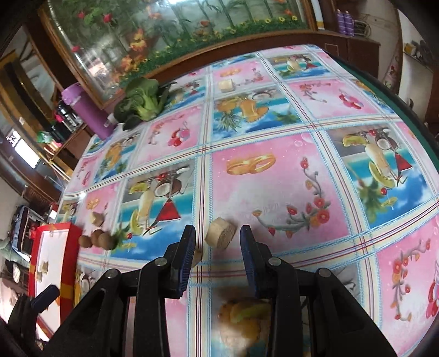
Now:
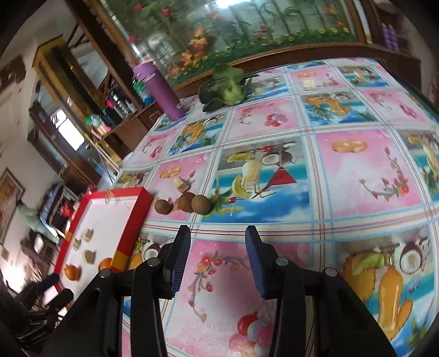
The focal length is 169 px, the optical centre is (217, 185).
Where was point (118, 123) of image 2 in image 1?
[67, 138]
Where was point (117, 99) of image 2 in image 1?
[65, 112]
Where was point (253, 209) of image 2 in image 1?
[143, 246]
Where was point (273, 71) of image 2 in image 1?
[197, 73]
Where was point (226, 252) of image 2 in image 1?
hidden
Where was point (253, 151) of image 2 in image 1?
[150, 180]
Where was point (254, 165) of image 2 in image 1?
[148, 197]
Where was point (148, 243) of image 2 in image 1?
[82, 274]
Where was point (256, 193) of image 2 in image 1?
[146, 229]
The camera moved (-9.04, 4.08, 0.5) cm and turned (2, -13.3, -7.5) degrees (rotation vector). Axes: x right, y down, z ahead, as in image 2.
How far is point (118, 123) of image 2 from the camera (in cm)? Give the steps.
Same point in image 1: (67, 138)
Lens distortion: too large to triangulate
Depth ≈ 145.7 cm
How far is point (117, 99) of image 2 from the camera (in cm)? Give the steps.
Same point in image 1: (65, 112)
Lens distortion: too large to triangulate
Depth ≈ 142.4 cm
